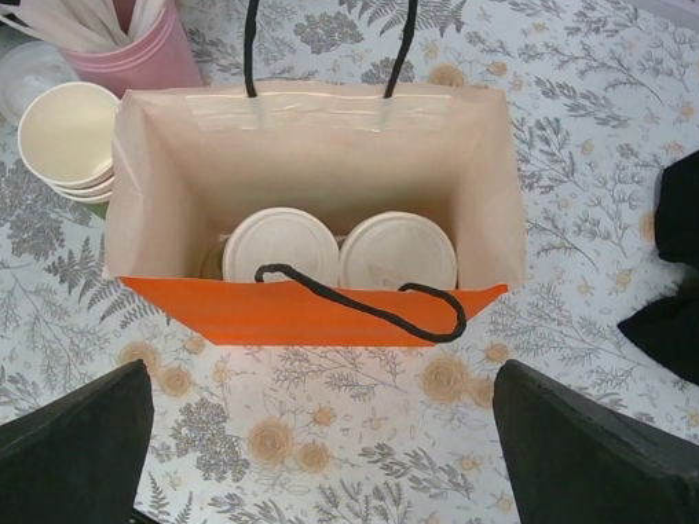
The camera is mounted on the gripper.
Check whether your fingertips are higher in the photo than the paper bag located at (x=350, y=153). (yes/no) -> no
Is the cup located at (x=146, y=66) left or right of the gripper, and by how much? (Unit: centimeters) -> 14.8 centimeters left
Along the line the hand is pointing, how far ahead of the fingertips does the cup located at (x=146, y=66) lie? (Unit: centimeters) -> 38.5 centimeters
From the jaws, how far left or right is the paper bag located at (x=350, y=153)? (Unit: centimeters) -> 1.8 centimeters right
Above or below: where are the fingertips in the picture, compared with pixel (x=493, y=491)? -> above
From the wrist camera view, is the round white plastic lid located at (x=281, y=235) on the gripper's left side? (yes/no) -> yes
